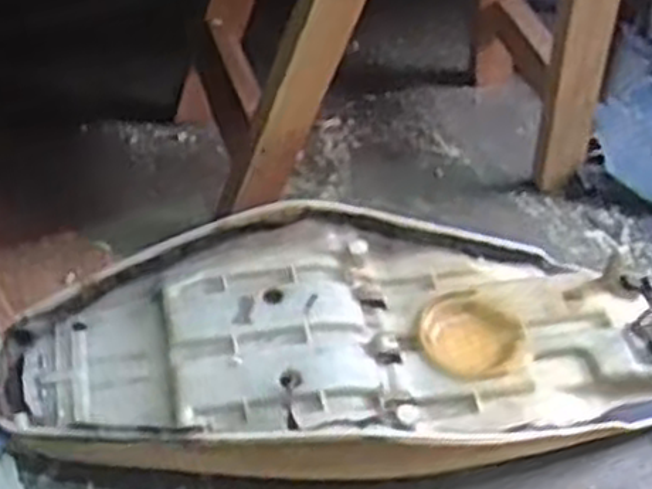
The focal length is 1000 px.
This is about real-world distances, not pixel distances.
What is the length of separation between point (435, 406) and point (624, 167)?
18.04 inches

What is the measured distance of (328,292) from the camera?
97.3cm

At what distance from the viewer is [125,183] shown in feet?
3.841

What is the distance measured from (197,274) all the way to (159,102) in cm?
31.9

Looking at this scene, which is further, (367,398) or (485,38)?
(485,38)

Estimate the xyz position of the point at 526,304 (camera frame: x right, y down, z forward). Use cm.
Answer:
(20.1, 5.9, 102.5)

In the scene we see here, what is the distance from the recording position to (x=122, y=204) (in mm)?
1164

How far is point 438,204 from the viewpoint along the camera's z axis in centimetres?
119.3

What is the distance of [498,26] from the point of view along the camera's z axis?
1.252 metres

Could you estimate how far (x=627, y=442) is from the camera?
986 millimetres

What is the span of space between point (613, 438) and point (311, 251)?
334 millimetres

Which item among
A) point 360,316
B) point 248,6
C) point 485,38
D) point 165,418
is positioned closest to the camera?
point 165,418

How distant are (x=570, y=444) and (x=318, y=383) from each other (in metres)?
0.244

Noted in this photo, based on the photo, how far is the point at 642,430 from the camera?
97.8cm

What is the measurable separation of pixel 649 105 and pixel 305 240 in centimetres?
55.1

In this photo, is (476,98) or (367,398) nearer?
(367,398)

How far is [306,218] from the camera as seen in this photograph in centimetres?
99.7

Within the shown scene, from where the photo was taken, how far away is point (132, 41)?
1260 millimetres

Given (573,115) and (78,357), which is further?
(573,115)

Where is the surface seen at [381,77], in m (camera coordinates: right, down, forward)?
(0.071, -0.215, 1.288)

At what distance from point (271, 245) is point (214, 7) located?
298 mm

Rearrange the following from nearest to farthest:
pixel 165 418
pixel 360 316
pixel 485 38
pixel 165 418, pixel 360 316, pixel 485 38

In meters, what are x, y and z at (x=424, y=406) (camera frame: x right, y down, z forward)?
(0.090, 0.149, 0.937)
